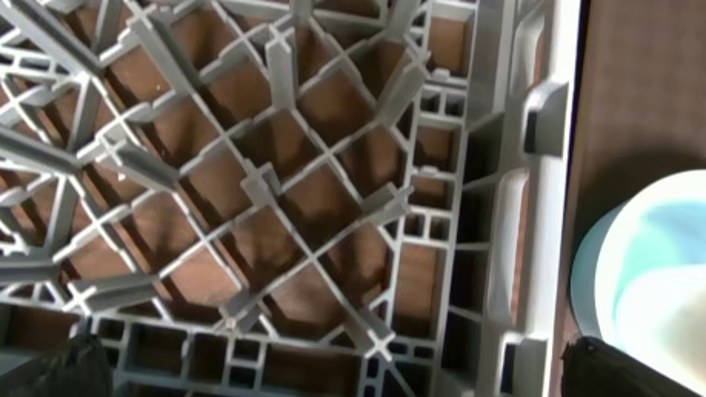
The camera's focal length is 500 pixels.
Operator: Tell me the distance between the camera and the surface at column 434, row 390. Roughly is fine. Don't use digits.
Robot: twenty-five centimetres
Operator: How much more depth does the surface at column 654, row 173 have than the surface at column 645, row 382? Roughly is fine. Don't use digits.
Robot: twenty-one centimetres
Operator: depth of the surface at column 374, row 66
Roughly is fine. Don't use digits.
Robot: twenty-eight centimetres
Operator: Which is the more faraway one, the surface at column 577, row 177 or the surface at column 562, row 183?
Robot: the surface at column 577, row 177
Operator: Does the surface at column 542, row 302 sit beyond the 40 centimetres mark from the camera? Reply YES or NO.
Robot: NO
